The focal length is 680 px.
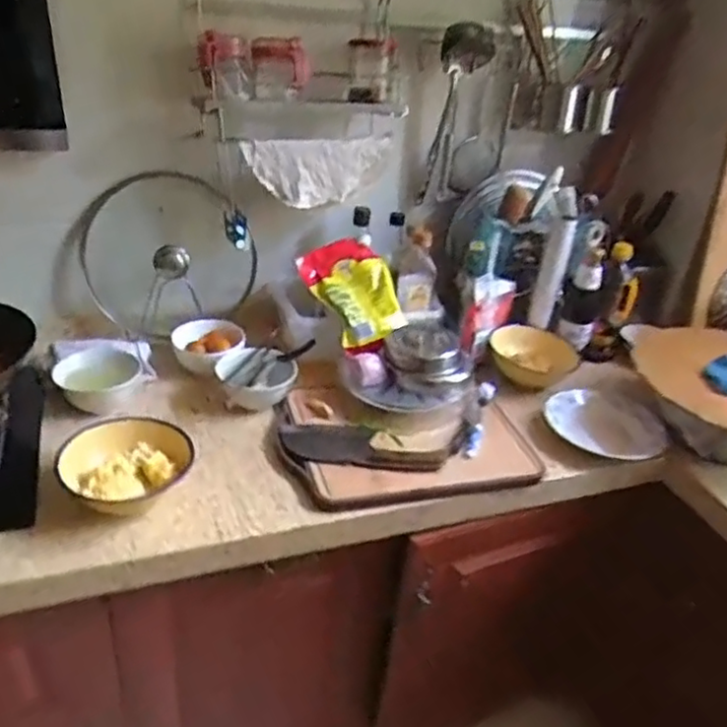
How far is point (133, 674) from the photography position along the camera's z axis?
3.313ft

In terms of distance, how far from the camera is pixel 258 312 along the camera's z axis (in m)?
1.28

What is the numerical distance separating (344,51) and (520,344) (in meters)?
0.60

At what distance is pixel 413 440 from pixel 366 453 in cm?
9.1

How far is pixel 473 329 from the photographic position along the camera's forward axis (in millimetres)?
1220

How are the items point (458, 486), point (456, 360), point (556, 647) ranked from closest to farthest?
point (458, 486), point (456, 360), point (556, 647)

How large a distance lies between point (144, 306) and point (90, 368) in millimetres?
191

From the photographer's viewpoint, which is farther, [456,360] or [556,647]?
[556,647]

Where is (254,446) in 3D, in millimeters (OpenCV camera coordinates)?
(-168, 128, 1042)

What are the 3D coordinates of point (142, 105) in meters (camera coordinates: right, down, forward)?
(-0.361, -0.421, 1.105)

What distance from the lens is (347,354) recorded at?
1.15 m

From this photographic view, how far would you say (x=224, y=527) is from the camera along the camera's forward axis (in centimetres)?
90.6

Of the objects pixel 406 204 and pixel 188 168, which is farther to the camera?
pixel 406 204

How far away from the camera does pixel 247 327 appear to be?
1.29 metres

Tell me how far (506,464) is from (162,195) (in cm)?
72.9

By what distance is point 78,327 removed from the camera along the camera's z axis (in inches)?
48.41

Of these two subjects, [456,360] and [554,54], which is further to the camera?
[554,54]

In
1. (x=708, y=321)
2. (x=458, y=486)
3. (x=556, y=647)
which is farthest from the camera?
(x=708, y=321)

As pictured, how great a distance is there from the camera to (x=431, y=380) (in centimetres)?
111.5

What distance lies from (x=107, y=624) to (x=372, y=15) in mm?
1037

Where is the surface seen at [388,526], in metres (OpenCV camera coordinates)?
(0.037, 0.238, 0.987)

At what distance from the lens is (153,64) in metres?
1.09

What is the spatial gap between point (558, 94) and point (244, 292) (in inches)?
27.51
